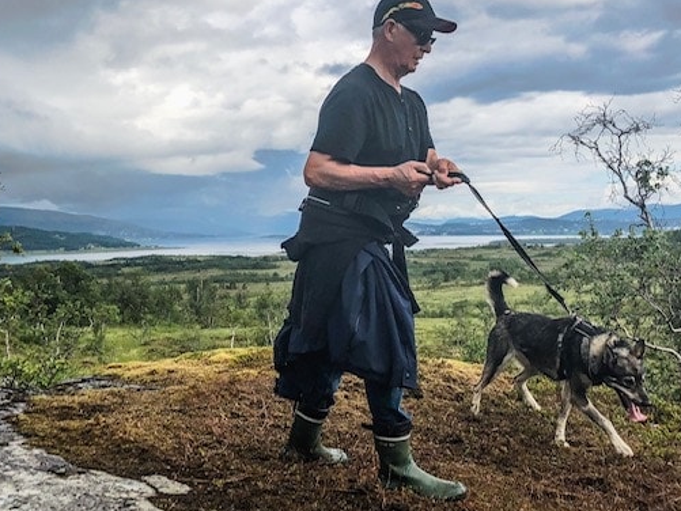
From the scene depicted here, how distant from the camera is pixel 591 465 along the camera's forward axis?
6.41 metres

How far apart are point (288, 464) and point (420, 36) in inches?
136

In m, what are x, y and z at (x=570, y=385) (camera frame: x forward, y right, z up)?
(7.54, 2.62, -1.48)

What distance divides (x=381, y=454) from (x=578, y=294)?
1658cm

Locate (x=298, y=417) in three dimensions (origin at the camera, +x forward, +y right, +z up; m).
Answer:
(5.26, -0.34, -1.31)

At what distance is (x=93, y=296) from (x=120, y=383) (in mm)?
60044

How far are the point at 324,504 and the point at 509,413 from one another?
4709mm

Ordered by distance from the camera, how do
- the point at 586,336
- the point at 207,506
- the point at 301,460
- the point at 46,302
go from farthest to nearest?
the point at 46,302
the point at 586,336
the point at 301,460
the point at 207,506

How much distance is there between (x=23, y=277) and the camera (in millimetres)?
62243

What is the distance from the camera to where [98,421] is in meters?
6.08

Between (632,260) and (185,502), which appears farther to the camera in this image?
(632,260)

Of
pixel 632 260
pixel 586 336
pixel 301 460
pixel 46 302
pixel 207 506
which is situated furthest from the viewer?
pixel 46 302

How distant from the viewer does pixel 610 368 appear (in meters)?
7.08

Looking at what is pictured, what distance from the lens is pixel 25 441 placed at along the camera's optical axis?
530 centimetres

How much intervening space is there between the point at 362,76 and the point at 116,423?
12.8ft

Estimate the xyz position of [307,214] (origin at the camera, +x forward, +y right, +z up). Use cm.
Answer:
(483, -24, 31)

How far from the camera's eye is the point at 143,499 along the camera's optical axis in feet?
13.3

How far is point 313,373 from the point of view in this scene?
5.10 m

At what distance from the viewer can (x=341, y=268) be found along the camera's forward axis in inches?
183

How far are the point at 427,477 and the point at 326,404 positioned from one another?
3.28ft

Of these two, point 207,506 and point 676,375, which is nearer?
point 207,506

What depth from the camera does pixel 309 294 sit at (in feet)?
15.6
